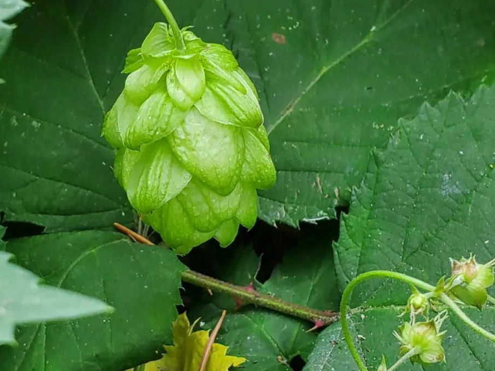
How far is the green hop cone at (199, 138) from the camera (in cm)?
37.8
